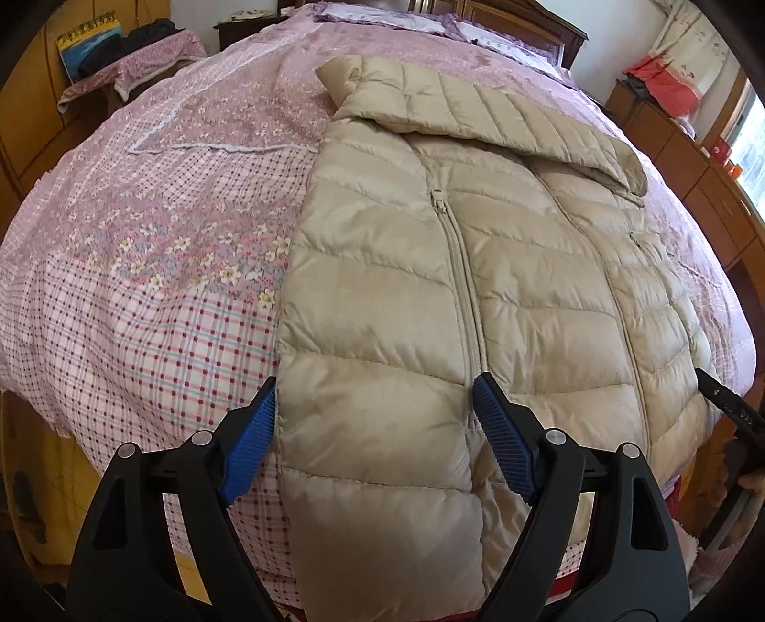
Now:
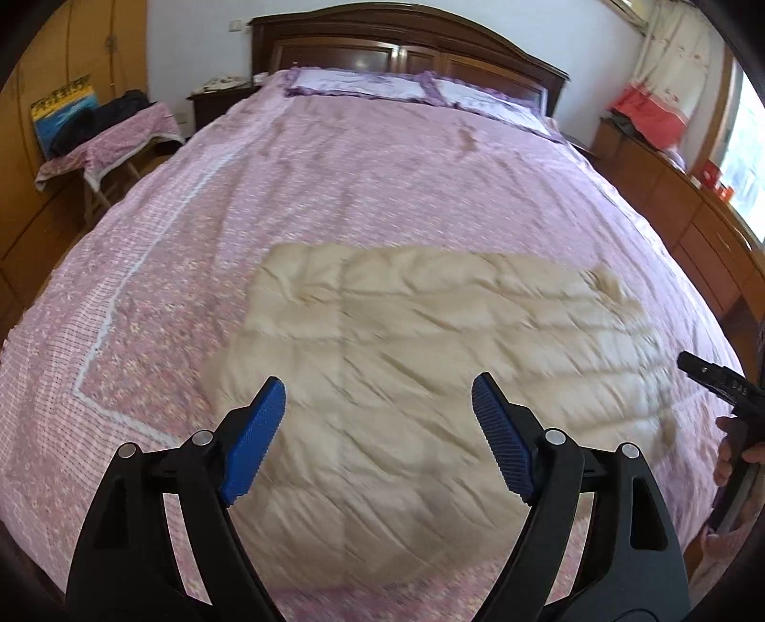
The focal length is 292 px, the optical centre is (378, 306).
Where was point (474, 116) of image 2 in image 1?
[490, 52]
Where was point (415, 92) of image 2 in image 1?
[436, 28]
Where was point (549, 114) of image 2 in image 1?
[565, 66]
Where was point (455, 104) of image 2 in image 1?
[474, 41]
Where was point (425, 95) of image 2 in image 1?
[446, 31]
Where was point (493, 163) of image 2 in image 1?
[503, 76]
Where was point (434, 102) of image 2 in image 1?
[454, 36]
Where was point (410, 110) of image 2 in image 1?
[432, 38]
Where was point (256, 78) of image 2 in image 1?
[283, 10]
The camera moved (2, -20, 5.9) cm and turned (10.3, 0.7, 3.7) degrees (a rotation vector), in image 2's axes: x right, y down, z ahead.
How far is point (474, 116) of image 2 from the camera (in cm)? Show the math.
In image 1: (490, 52)
Lens distortion: too large to triangulate
Estimated depth ≈ 101.6 cm
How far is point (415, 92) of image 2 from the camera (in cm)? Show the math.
In image 1: (436, 28)
Lens distortion: too large to triangulate
Estimated depth ≈ 110.0 cm
